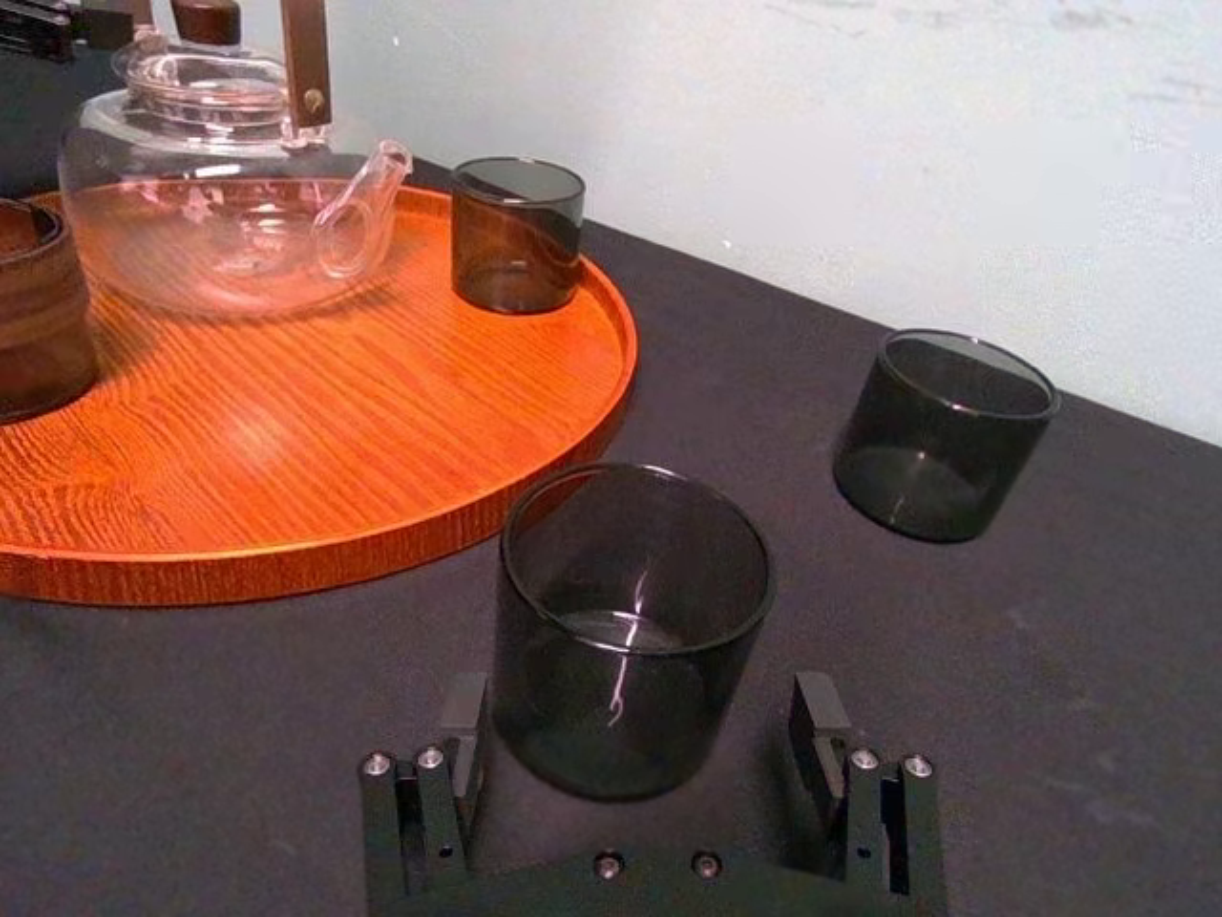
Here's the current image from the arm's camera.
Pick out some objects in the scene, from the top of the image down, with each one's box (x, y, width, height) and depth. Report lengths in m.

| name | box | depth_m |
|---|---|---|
| clear glass teapot | [59, 32, 352, 283] | 0.300 |
| dark glass cup | [451, 157, 133, 156] | 0.353 |
| round wooden tray | [0, 189, 638, 417] | 0.296 |
| dark glass cup | [834, 331, 226, 212] | 0.260 |
| dark glass cup | [493, 464, 278, 335] | 0.228 |

